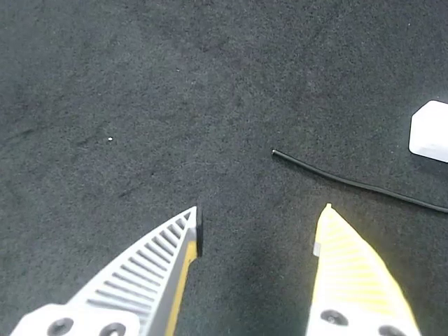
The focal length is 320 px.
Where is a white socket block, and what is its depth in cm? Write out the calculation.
Location: (428, 140)
Opposite edges: (428, 102), (428, 157)
Size in the image = 157 - 102 = 55 px
True size ≈ 3.3 cm
Distance = focal length × true size / size in the image = 320 × 3.3 / 55 = 19.2 cm
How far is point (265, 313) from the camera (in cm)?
16.3
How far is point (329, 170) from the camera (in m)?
0.19
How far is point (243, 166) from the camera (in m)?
0.19
